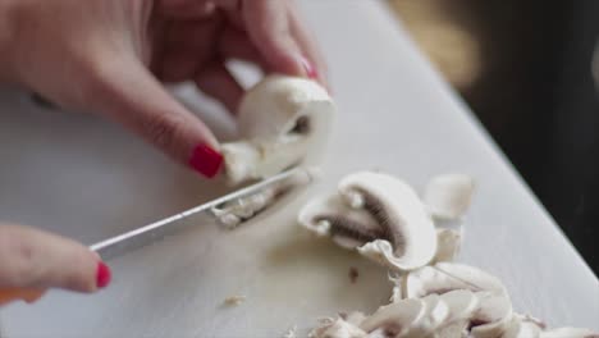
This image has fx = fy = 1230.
Check the photo: how much farther is the spot at pixel (572, 140) than the spot at pixel (443, 213) in centimeters?
Answer: Depth difference is 10.0 cm.
Check the photo: how much farther is the spot at pixel (410, 67) than the white mushroom at pixel (279, 128) in centimeters?
Answer: Depth difference is 7.8 cm.
Say the depth of the metal knife blade at pixel (197, 214). Use centimeters.
Answer: It's 44.7 cm away.
Estimate the real-world distance between the metal knife blade at pixel (197, 214) and the white mushroom at pixel (279, 128). Use centimeters.
Answer: It's about 4.4 cm.
In the actual world, the spot at pixel (410, 67) is how far from the spot at pixel (188, 9) in centimeters?
Answer: Roughly 10.0 cm in a straight line.
depth from camera for the spot at pixel (188, 9)
Use centimeters.
Answer: Somewhere near 50.6 cm.
Give an estimate of the distance between the spot at pixel (572, 140) and the spot at pixel (443, 213). Use centimeters.
Answer: ~12.6 cm
